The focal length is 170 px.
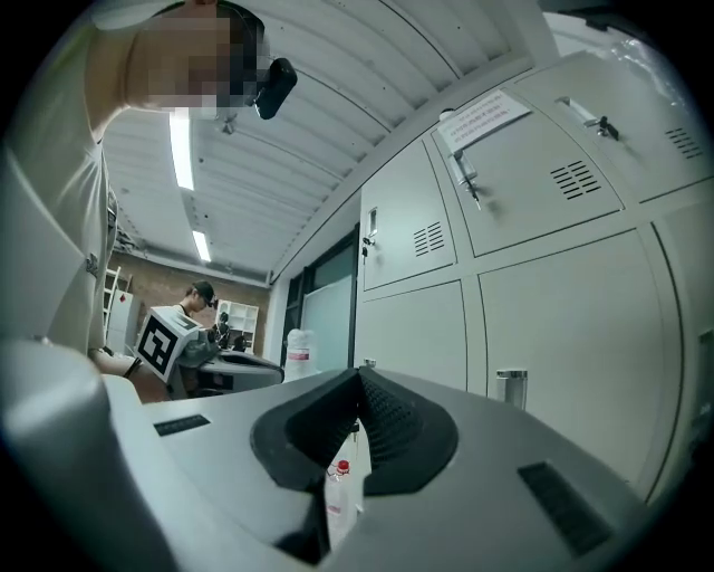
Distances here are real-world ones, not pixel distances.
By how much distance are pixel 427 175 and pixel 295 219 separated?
2376 millimetres

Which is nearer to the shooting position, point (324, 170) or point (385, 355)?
point (385, 355)

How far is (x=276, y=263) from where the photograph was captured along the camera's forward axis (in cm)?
379.8

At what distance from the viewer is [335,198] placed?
6.024ft

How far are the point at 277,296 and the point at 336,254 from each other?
2.13 meters

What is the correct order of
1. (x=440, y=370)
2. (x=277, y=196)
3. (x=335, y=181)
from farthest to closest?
(x=277, y=196) > (x=335, y=181) > (x=440, y=370)

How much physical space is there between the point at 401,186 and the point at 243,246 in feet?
11.76

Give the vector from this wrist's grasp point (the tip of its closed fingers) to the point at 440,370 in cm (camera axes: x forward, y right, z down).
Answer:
(14.5, 14.7, 9.1)

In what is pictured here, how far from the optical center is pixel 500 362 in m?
0.18

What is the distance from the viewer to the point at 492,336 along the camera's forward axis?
20.0cm

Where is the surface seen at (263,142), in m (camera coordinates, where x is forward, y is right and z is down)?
(1.203, -0.890, -1.367)

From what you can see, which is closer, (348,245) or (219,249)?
(348,245)

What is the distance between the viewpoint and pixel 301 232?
259.8 cm

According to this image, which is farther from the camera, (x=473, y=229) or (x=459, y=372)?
(x=473, y=229)

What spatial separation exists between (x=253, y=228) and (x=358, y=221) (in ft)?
6.05

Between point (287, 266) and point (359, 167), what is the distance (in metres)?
2.49

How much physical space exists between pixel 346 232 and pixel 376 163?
3.299ft

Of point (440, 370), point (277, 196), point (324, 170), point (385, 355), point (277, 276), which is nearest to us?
point (440, 370)

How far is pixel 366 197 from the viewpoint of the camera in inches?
22.76

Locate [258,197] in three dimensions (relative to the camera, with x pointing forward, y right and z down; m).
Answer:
(1.874, -1.288, -1.151)

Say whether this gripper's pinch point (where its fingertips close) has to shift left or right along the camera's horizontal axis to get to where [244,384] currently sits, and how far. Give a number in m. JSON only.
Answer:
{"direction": "left", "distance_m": 0.132}

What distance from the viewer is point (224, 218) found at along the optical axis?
219.3 centimetres

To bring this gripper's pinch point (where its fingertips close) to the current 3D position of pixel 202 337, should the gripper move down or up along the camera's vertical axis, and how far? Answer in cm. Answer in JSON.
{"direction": "down", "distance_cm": 2.2}

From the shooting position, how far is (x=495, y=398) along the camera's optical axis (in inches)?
6.66

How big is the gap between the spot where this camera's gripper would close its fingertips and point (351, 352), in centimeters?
151.2

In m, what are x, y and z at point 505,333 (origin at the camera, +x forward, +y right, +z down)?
(0.186, 0.208, 0.067)

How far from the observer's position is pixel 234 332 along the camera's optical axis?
3.69 meters
